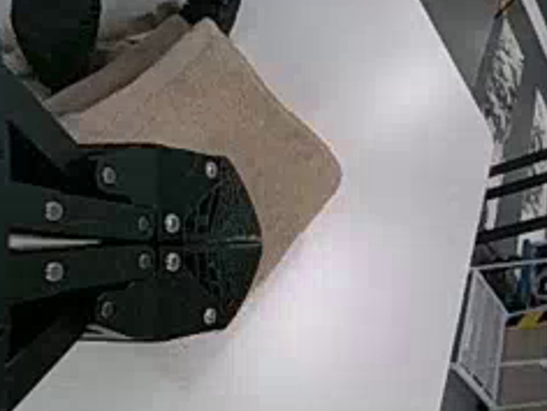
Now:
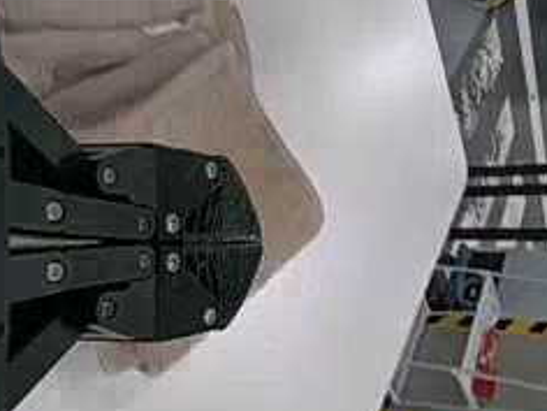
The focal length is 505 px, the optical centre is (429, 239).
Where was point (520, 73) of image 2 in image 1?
[545, 65]
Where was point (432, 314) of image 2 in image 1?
[511, 316]
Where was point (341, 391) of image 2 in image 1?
[400, 343]
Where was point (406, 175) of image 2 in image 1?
[425, 136]
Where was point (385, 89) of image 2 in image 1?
[383, 55]
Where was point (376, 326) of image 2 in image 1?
[425, 281]
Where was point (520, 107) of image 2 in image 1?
out of view
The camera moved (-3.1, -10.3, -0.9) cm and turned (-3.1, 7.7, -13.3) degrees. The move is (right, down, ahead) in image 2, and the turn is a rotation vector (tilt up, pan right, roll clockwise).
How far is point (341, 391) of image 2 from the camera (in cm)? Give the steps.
Match in image 1: (400, 343)
Lens distortion: small
Without the rotation = (400, 343) rotated by (3.1, -7.7, 13.3) degrees = (312, 299)
Shift in y = 299 - 391 = -92 px
Pixels from centre = 299 - 239 = 60 px
Depth = (focal length * move down - pixels from centre * move ahead) / shift = (505 * (-10.3) - 60 * (-0.9)) / (-92) = (-5201.5 - (-54)) / (-92) = -5147.5 / (-92) = 56.0 cm
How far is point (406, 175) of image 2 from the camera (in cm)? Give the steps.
Match in image 1: (425, 136)
Lens distortion: small
Without the rotation = (425, 136) rotated by (3.1, -7.7, 13.3) degrees = (384, 101)
Shift in y = 101 - 175 = -74 px
Pixels from centre = 101 - 239 = -138 px
Depth = (focal length * move down - pixels from centre * move ahead) / shift = (505 * (-10.3) - (-138) * (-0.9)) / (-74) = (-5201.5 - 124.2) / (-74) = -5325.7 / (-74) = 72.0 cm
